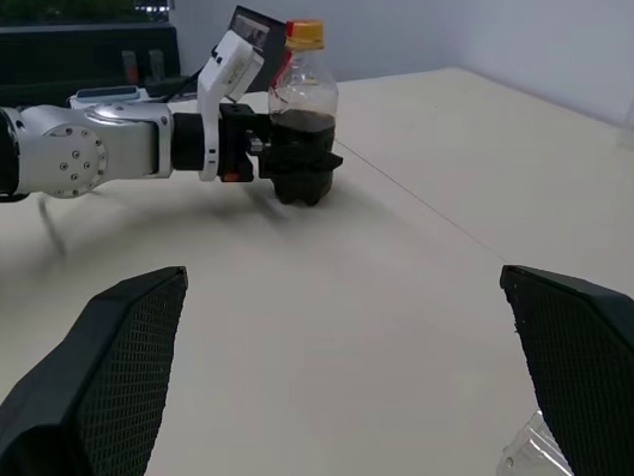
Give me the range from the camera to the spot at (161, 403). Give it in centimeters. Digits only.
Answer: 8.3
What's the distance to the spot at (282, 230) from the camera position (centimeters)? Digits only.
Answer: 39.3
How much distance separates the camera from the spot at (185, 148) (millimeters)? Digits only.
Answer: 374
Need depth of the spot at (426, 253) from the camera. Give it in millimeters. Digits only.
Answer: 379
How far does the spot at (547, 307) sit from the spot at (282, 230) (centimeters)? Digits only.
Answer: 31.5
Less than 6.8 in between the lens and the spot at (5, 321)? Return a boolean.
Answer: false
